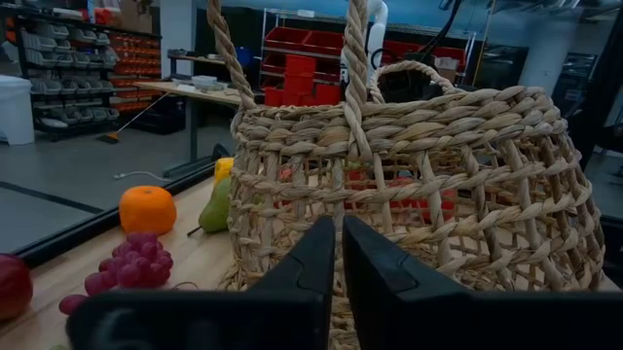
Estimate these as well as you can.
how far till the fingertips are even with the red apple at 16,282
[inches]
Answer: Approximately 5.3 in
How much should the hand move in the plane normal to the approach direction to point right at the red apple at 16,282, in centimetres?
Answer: Left 28.0 cm, down 13.0 cm
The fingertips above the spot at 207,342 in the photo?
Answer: Yes
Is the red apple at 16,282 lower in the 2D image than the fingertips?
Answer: Yes
